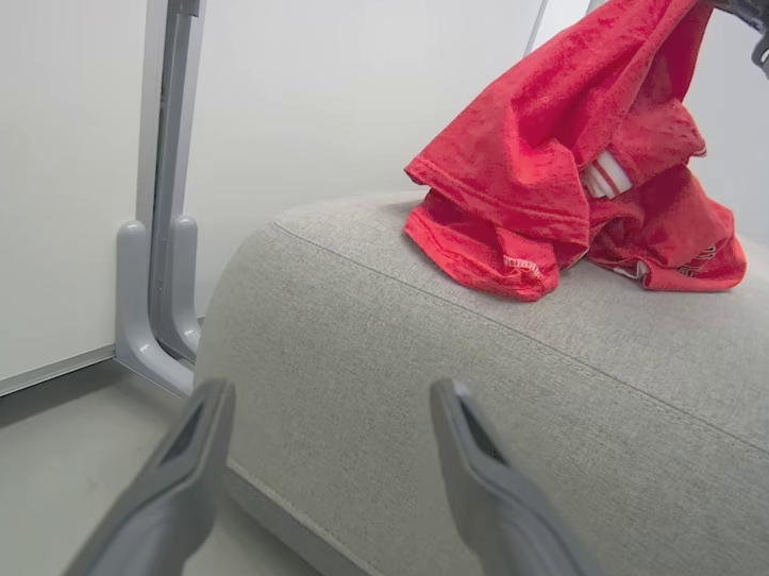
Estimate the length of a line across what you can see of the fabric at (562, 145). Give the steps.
True span ~ 19.2 cm
Endpoints: (421, 153), (702, 139)
Span in the image = sqrt((702 - 421)**2 + (153 - 139)**2) = 281 px
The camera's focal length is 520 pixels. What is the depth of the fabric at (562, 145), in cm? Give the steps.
Distance from the camera = focal length * true span / span in the image = 520 * 19.2 / 281 = 35.5 cm
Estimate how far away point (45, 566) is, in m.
0.471
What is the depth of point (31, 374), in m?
0.587
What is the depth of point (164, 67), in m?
0.562
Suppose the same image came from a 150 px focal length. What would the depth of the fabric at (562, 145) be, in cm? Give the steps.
Distance from the camera = focal length * true span / span in the image = 150 * 19.2 / 281 = 10.2 cm
